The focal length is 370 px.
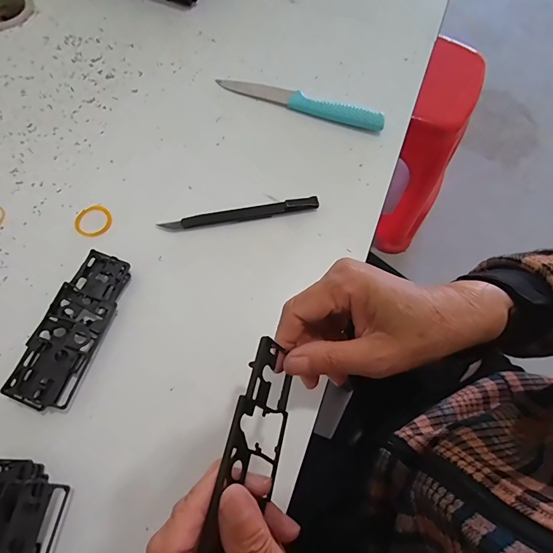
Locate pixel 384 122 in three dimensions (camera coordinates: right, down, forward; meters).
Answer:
(0.112, -0.160, 0.386)

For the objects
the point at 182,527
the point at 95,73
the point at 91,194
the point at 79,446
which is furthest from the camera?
the point at 95,73

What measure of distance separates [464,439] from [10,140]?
492 millimetres

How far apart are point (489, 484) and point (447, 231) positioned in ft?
4.55

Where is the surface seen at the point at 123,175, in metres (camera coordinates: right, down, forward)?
(-0.149, -0.098, 0.362)

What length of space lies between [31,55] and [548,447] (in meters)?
0.60

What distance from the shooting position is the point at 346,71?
420mm

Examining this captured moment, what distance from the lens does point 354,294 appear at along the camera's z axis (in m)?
0.21

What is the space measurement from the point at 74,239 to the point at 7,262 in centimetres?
5.9

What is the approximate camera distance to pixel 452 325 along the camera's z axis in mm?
225

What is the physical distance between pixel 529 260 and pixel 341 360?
0.17m

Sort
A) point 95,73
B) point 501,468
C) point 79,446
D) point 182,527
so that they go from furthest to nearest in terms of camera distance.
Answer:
point 95,73
point 79,446
point 501,468
point 182,527

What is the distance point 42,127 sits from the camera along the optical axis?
380 millimetres

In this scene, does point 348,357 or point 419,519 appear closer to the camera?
point 348,357

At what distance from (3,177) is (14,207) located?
0.127 ft

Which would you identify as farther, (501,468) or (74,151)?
(74,151)

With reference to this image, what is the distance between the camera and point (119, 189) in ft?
1.17

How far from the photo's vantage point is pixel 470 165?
1.38 meters

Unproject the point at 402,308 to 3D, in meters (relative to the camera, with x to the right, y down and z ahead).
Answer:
(0.073, 0.019, 0.215)

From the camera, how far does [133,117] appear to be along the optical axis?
38.9 cm

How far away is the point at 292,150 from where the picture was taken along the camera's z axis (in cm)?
38.0

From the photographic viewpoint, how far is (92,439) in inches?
10.79

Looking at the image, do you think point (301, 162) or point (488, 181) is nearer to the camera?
point (301, 162)
